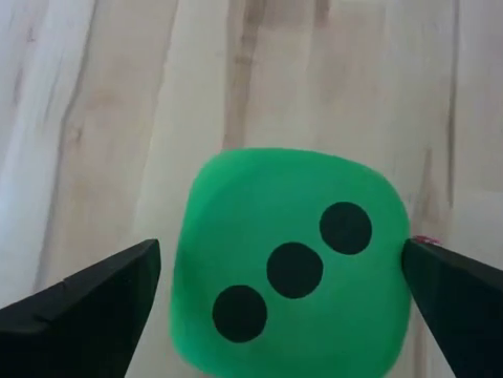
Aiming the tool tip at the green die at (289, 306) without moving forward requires 1 mm right and 13 mm down.
